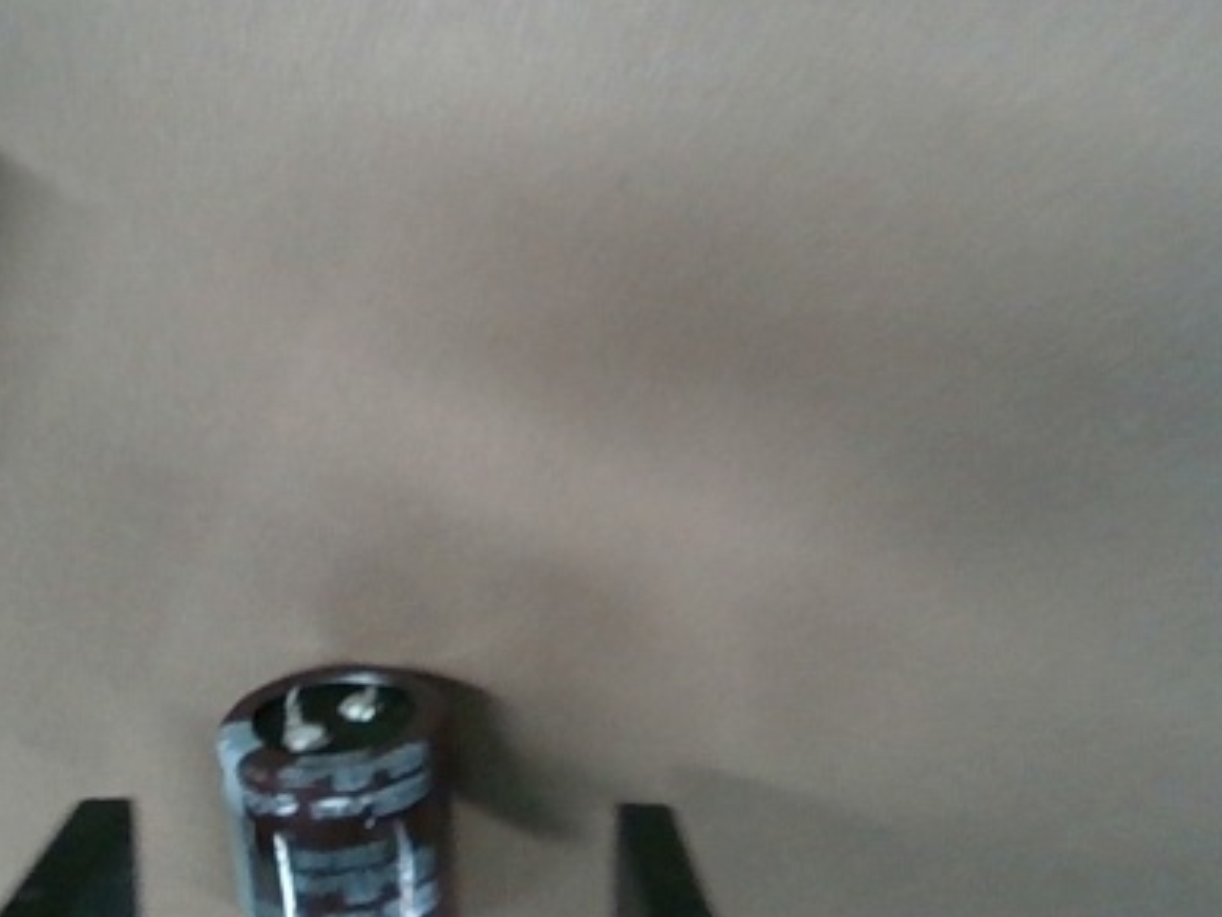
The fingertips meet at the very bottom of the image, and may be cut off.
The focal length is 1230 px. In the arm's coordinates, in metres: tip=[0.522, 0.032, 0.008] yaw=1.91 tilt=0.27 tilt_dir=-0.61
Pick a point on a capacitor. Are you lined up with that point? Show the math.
Capacitor: at (348, 868)
Going straight down, the gripper lands at: (371, 900)
Error right in the image: about 0.002 m
Error up in the image: about 0.014 m
Image right, in the arm's axes = (cos(yaw), sin(yaw)) = (cos(1.91), sin(1.91)) = (-0.333, 0.943)
Image up, in the arm's axes = (-sin(yaw), cos(yaw)) = (-0.943, -0.333)
Move = error right * image right + error up * image up = 0.002 * (-0.333, 0.943) + 0.014 * (-0.943, -0.333) = (-0.014, -0.003) m
Target = tip + move = (0.522, 0.032) + (-0.014, -0.003) = (0.508, 0.029) m
Length of the move = sqrt((-0.014)^2 + (-0.003)^2) = 0.014 m
Lined up (within 0.02 m)? 0.014 < 0.02, so yes
